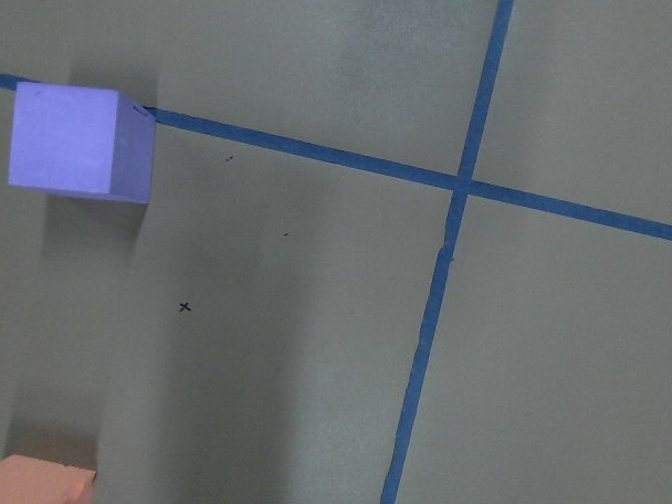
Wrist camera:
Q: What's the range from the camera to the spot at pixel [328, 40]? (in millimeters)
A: 350 millimeters
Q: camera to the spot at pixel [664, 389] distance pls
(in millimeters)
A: 350 millimeters
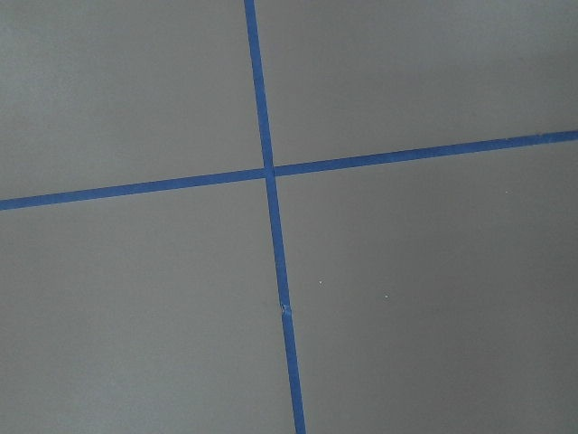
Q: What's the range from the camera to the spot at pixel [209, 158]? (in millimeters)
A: 419 millimeters
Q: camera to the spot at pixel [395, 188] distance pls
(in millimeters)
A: 415 millimeters
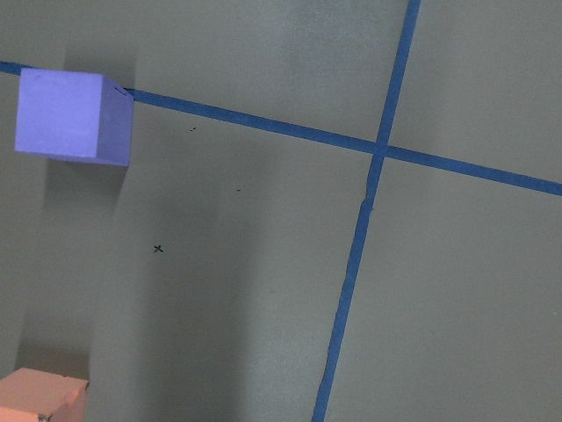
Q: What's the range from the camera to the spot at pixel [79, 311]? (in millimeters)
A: 348 millimeters
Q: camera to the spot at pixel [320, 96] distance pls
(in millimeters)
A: 346 millimeters
